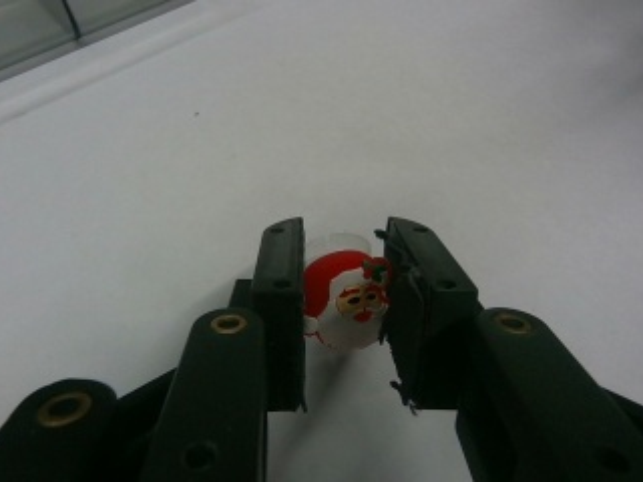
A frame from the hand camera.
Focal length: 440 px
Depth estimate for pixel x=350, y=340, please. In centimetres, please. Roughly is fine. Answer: roughly 9 cm
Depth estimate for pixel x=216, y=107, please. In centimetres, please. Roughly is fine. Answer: roughly 17 cm
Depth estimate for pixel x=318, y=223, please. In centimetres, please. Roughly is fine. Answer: roughly 15 cm
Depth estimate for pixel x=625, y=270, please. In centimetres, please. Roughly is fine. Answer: roughly 14 cm
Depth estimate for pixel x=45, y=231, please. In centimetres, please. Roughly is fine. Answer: roughly 14 cm
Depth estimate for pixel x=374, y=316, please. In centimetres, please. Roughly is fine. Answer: roughly 9 cm
